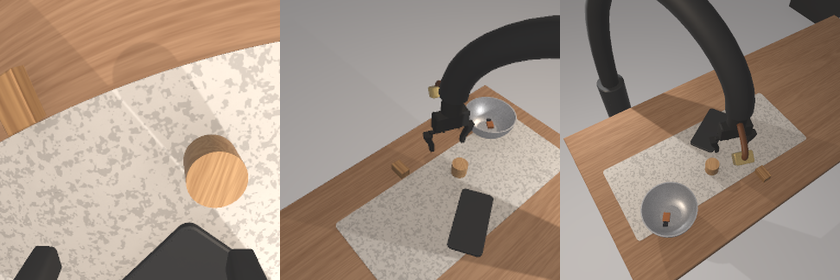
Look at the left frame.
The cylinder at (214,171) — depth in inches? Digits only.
6.4

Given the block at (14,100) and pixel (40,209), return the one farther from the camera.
pixel (40,209)

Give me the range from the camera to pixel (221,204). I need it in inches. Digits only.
6.7

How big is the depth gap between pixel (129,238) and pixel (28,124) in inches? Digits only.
1.9

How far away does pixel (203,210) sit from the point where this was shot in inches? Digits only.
8.2

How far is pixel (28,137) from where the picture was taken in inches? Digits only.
7.8

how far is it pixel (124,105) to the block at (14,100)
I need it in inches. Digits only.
2.8

